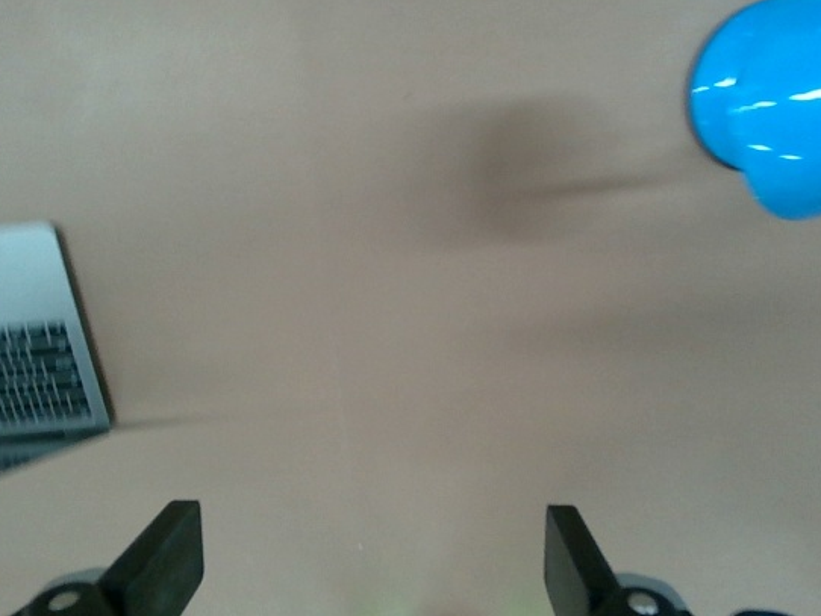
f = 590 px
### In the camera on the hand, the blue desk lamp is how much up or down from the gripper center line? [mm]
152 millimetres up

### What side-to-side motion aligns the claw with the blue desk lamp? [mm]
188 millimetres right

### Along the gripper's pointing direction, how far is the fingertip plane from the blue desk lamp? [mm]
about 123 millimetres

